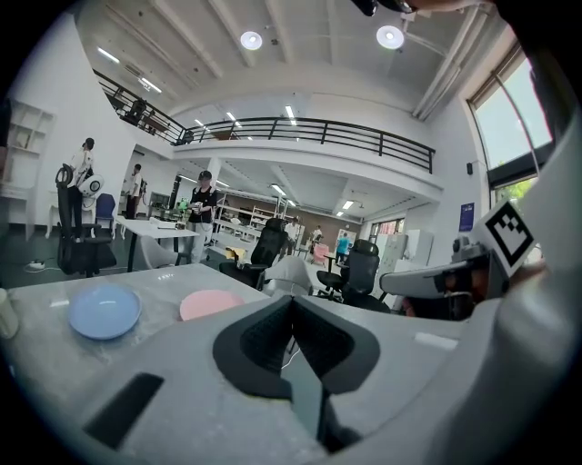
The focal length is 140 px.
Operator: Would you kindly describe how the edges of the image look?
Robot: The corners are dark and the view is curved, as with a fisheye lens.
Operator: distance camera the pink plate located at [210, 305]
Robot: 1.5 ft
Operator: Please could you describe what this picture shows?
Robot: A wide-angle view from behind a dark gripper shows a table with a blue plate and a pink plate, in a large white room with office chairs, desks, a few people and an upper level with a railing.
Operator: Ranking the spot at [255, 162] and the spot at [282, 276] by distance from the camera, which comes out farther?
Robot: the spot at [255, 162]
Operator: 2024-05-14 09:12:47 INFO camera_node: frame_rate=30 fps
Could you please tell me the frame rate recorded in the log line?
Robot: The recorded frame rate is 30 fps.
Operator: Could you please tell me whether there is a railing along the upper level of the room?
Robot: Yes, a dark railing runs along the upper level.
